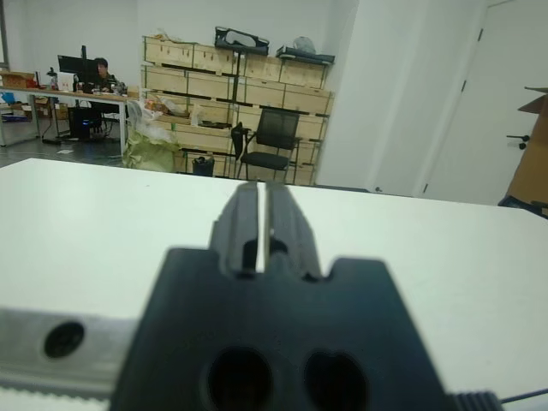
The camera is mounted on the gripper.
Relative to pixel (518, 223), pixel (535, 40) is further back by 1.24 m.
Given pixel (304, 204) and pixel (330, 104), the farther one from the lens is pixel (330, 104).
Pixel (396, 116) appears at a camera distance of 2.67 m.
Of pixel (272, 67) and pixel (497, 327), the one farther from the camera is pixel (272, 67).
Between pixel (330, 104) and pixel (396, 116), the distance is 0.71 m.
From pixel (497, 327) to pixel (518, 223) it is 0.47 m.
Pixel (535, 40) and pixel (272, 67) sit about 2.22 m from each other.
